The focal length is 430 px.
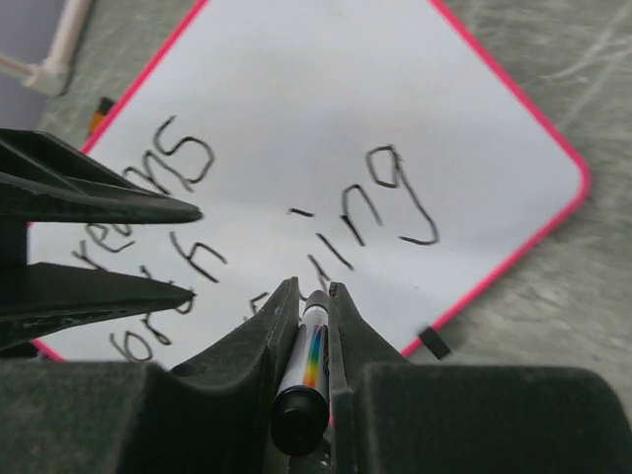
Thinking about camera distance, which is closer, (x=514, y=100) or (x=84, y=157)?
(x=84, y=157)

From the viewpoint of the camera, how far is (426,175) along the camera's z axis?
0.32 meters

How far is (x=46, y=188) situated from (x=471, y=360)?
1.100 ft

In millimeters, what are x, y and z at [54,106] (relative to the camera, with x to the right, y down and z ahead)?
(-400, -201, 664)

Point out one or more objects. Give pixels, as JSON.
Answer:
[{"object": "marker pen", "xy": [309, 355]}]

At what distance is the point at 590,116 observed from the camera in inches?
13.56

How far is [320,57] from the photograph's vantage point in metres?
0.30

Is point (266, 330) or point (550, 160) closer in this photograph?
point (266, 330)

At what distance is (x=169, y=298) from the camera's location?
0.17 meters

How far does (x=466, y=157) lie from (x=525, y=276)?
0.390 ft

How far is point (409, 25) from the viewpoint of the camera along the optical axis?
0.29 metres

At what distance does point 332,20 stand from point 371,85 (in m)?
0.05

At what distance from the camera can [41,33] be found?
647 mm

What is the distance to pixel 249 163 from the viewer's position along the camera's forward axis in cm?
32.3

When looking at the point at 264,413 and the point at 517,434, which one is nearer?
the point at 517,434

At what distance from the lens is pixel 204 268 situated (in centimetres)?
35.0

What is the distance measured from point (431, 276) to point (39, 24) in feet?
2.25

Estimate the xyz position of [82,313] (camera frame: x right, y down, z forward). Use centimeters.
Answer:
(-8.4, 2.7, 15.6)
